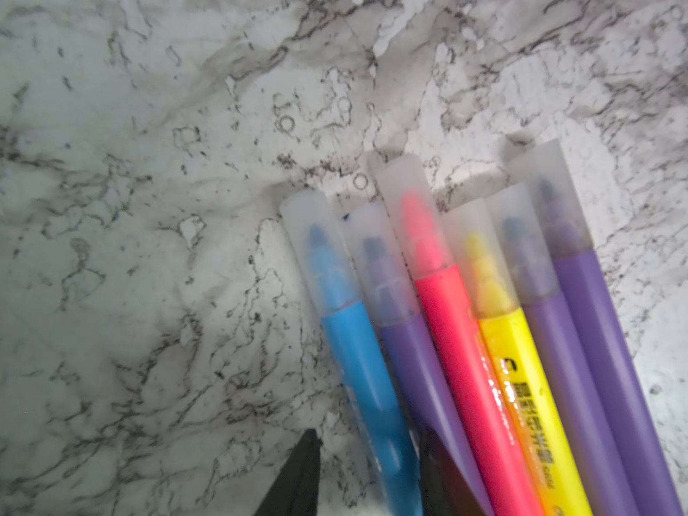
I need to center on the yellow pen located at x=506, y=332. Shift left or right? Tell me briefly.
Right, that's it.
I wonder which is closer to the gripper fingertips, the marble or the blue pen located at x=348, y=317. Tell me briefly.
Should be the blue pen.
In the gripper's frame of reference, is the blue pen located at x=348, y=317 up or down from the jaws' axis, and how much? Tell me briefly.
Move 3.4 cm up.
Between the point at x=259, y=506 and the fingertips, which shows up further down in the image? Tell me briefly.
The point at x=259, y=506 is further down in the image.
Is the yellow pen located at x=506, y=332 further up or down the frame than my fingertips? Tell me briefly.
The yellow pen located at x=506, y=332 is further up in the frame.
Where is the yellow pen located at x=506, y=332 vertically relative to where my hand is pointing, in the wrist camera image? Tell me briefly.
That's 2.8 cm up, gripper frame.
